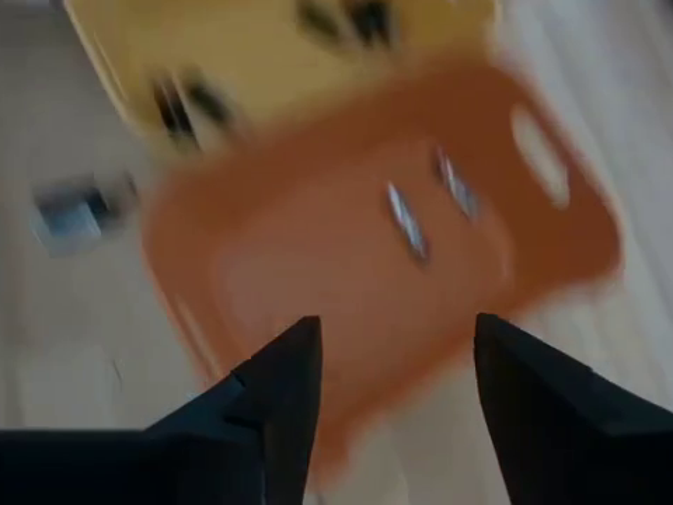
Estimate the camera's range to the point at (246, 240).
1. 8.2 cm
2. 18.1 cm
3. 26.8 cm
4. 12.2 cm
3
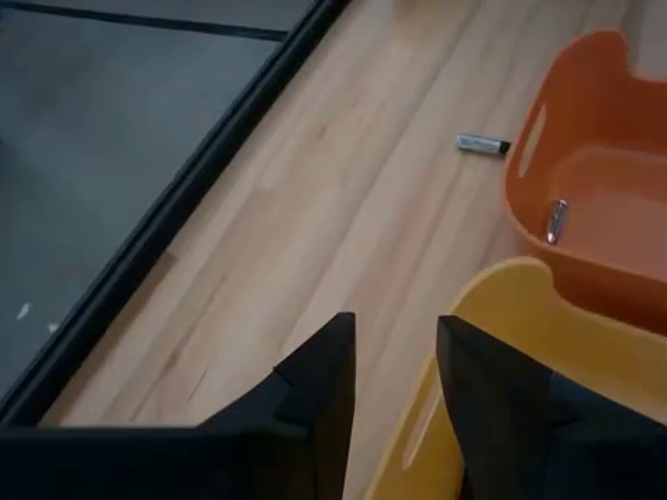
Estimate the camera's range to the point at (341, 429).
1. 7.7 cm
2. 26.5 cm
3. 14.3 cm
1
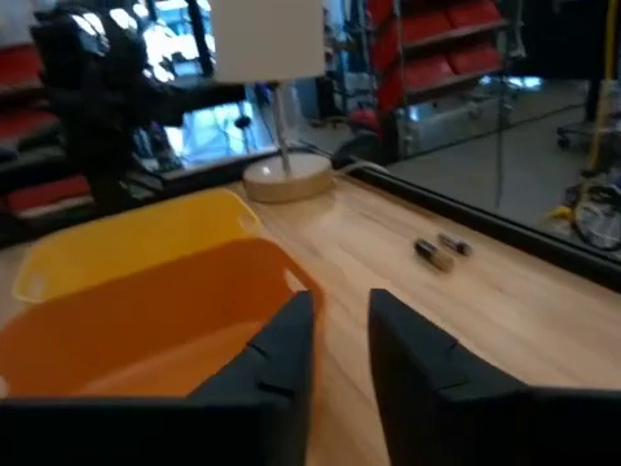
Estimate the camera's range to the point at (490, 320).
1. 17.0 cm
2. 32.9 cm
2
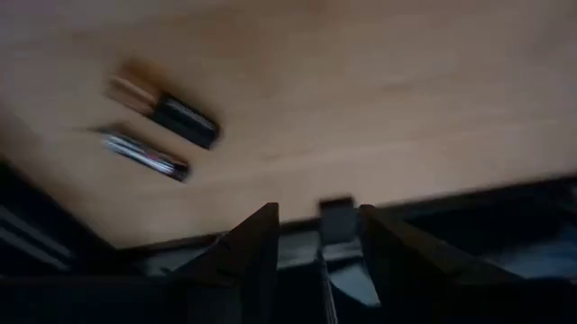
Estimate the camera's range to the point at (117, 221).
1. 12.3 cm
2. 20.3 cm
2
